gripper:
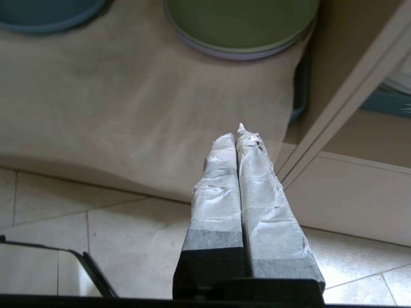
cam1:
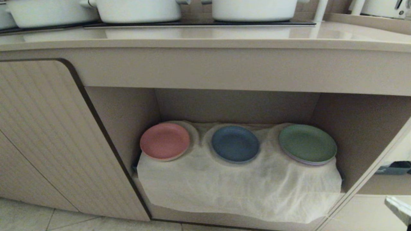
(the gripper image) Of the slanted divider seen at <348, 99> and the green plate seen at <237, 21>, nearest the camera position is the slanted divider.
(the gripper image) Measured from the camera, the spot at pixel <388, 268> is 72.4 cm away.
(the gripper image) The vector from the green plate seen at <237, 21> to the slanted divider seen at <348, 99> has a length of 18.4 cm.
